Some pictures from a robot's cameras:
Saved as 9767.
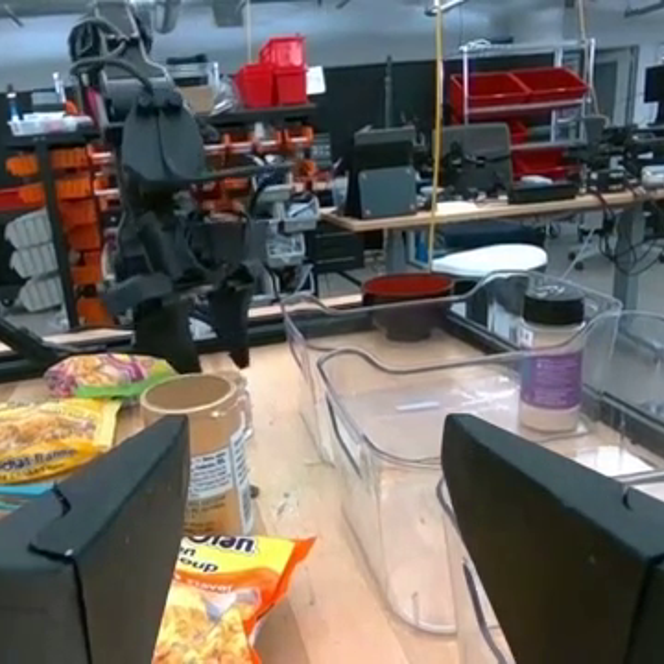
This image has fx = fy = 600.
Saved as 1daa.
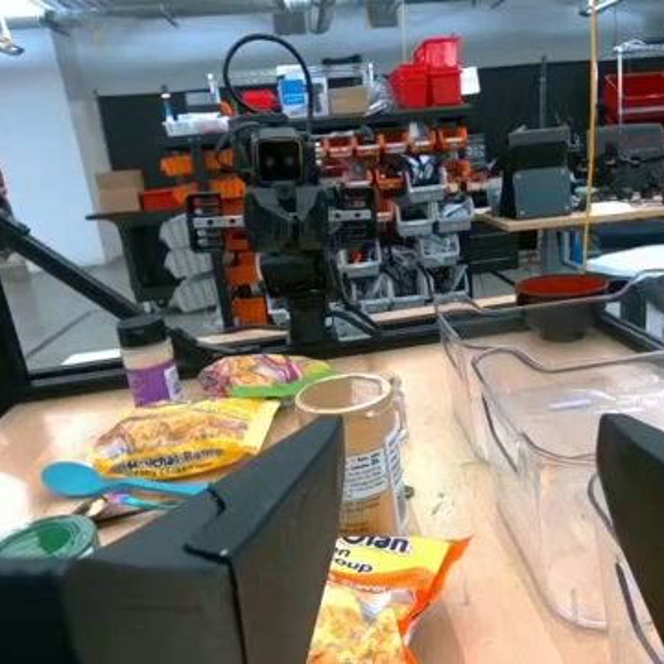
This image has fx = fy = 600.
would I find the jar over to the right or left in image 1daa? Left.
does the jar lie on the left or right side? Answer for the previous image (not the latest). Right.
